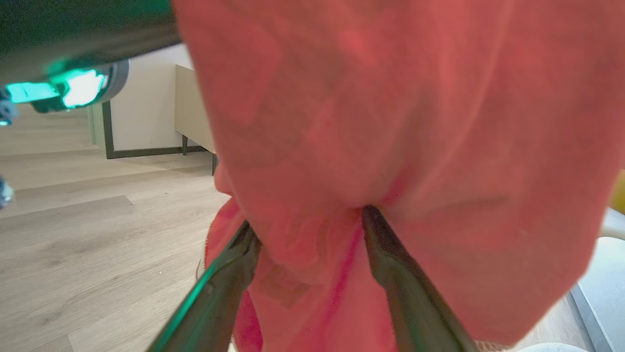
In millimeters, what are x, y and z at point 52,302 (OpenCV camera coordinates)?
(-606, 292, 537)

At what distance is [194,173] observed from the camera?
1266mm

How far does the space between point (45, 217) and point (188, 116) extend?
2.440 ft

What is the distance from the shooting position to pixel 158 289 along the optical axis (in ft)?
2.126

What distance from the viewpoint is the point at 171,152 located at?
1.422 meters

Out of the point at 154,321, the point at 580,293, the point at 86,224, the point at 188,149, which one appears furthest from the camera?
the point at 188,149

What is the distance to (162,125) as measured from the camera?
4.451 feet

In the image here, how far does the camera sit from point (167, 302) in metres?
0.620

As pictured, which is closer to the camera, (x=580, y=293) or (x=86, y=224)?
(x=86, y=224)

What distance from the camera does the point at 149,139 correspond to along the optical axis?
4.286 feet

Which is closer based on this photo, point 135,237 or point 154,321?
point 154,321

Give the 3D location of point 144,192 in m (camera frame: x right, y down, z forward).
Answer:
(-0.703, 0.065, 1.010)

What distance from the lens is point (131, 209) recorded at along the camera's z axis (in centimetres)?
90.7

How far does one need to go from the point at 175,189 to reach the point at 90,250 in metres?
0.426

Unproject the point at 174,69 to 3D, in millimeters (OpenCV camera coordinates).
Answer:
(-736, -576, 1281)

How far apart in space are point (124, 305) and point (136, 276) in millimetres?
93

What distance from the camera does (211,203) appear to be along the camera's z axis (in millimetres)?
1070

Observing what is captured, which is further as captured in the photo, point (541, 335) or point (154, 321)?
point (541, 335)

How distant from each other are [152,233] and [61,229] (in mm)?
257

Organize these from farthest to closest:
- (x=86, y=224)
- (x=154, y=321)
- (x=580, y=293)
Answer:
1. (x=580, y=293)
2. (x=86, y=224)
3. (x=154, y=321)

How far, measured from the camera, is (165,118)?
1353 millimetres

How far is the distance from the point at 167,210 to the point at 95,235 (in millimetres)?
239

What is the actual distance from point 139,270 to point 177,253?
0.112 metres
